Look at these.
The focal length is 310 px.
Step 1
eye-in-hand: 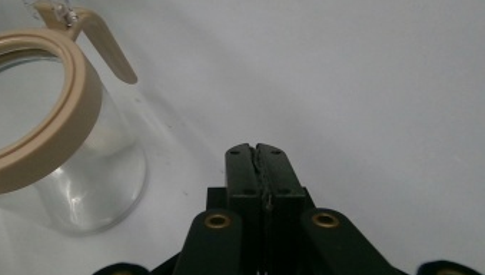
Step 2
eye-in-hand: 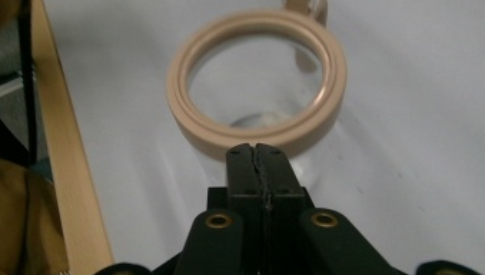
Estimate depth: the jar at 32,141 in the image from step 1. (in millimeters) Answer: 112mm
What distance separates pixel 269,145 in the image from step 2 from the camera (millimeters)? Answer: 106mm
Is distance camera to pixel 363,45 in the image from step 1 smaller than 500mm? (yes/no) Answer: yes
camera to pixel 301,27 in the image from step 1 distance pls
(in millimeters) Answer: 268mm
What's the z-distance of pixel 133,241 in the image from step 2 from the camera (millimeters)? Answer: 197mm
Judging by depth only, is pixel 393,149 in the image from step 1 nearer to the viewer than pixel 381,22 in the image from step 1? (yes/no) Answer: yes
